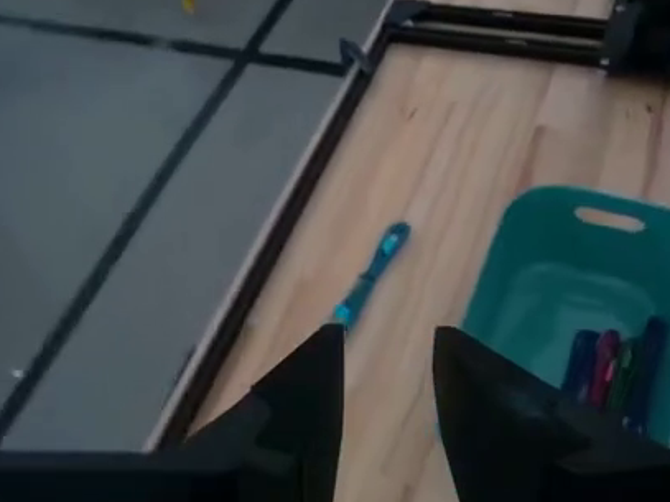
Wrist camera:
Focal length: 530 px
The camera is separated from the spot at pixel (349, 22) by two hundred twenty-one centimetres.
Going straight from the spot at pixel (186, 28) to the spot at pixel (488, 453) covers two hundred seventy centimetres.
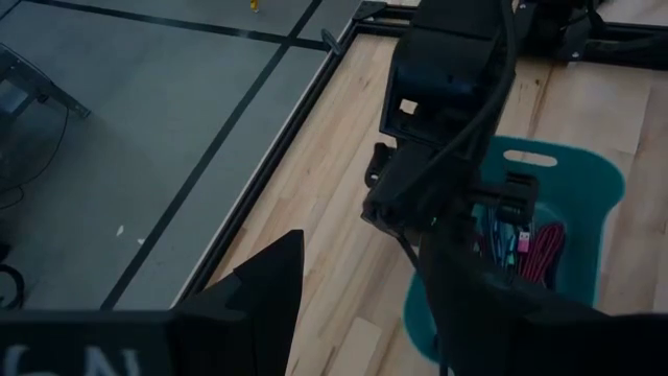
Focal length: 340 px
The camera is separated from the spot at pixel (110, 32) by two hundred eighty-three centimetres.
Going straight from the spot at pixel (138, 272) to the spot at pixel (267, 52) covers one hundred forty-eight centimetres.
